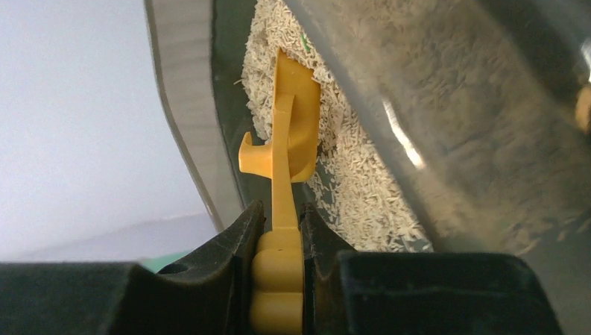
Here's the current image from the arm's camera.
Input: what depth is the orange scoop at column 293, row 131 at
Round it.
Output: 0.20 meters.
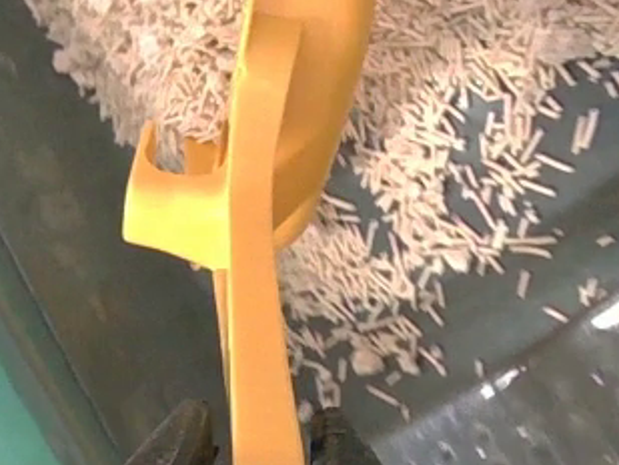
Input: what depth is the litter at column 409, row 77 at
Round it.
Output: 0.23 meters.
